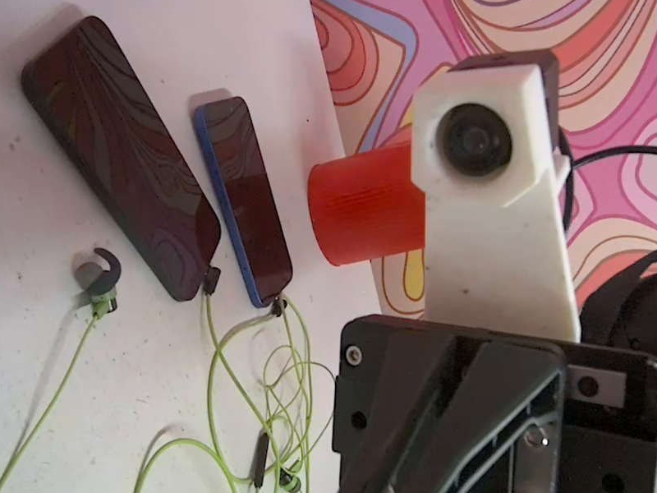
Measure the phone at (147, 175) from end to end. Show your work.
Real size ≈ 14.3 cm
Edge pixels: (54, 44), (209, 263)
Apparent size = √((209 - 54)² + (263 - 44)²) = 268 px
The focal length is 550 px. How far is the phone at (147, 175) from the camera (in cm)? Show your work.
Distance = focal length × real size / apparent size = 550 × 14.3 / 268 = 29.3 cm
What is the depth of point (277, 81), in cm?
53.3
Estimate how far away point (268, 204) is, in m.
0.45
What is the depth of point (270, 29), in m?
0.54
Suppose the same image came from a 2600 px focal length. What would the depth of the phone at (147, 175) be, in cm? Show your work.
Distance = focal length × real size / apparent size = 2600 × 14.3 / 268 = 138.7 cm
